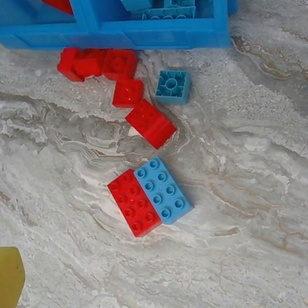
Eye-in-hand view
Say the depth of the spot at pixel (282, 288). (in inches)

The depth is 10.5 inches.

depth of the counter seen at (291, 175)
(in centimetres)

Around 28.6 centimetres.

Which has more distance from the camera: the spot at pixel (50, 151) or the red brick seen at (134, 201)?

The spot at pixel (50, 151) is deeper.

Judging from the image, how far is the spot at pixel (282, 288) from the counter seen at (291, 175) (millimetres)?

It's about 102 millimetres.

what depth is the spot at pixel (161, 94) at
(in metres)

Roughly 0.334 metres from the viewpoint.

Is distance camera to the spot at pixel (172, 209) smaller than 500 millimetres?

yes

